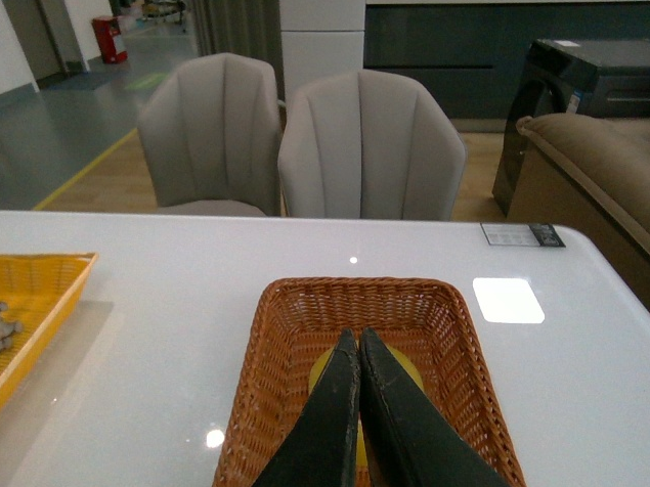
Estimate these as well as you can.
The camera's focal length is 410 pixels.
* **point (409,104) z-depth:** 104.7 cm
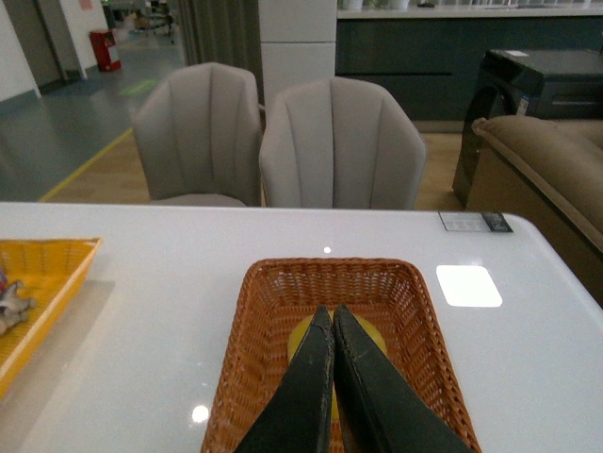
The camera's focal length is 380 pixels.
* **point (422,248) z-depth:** 69.2 cm
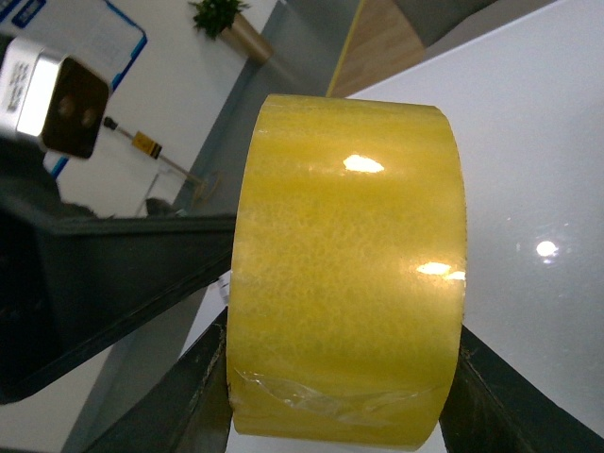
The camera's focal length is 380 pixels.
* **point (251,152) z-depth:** 8.0 cm
